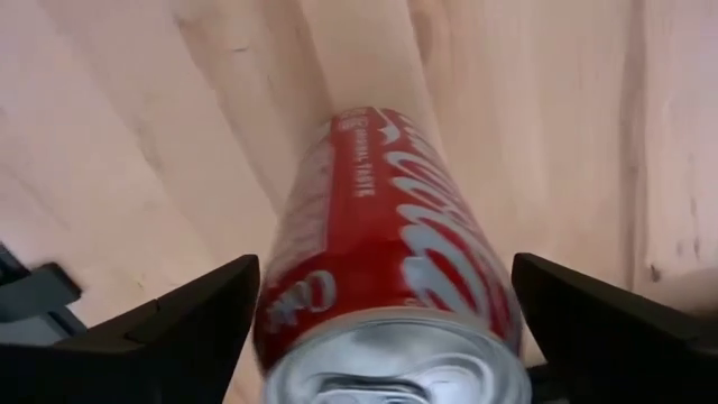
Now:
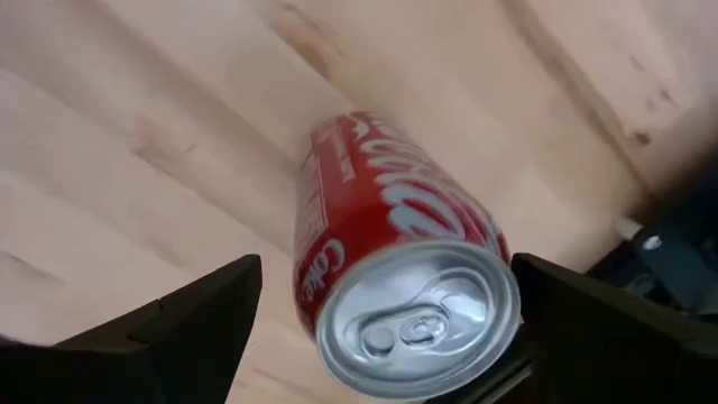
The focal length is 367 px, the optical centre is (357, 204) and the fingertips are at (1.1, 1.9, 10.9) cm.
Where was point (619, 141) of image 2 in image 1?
[636, 268]
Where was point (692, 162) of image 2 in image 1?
[693, 312]
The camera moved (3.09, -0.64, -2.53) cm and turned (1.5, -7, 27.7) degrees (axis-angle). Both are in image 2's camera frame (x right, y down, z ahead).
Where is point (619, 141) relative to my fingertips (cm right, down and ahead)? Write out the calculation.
Match in image 1: (636, 268)
Lens distortion: small
Corrected for the turn = (636, 268) rotated by (-1.5, 7, -27.7) degrees = (713, 121)
Shift in x = 713 - 619 = 94 px
Pixels from centre = 713 - 357 = 356 px
Depth = (focal length × move right - pixels from centre × move ahead) / shift = (367 × 3.09 - 356 × (-2.53)) / 94 = (1134.03 - (-900.68)) / 94 = 2034.71 / 94 = 21.6 cm
Right of the camera ≈ 15.7 cm
Down from the camera ≈ -3.7 cm
Offset = (right, down, depth) - fingertips = (15.7, -3.7, 21.6) - (1.1, 1.9, 10.9) = (14.6, -5.6, 10.7) cm
Between the fingers? no
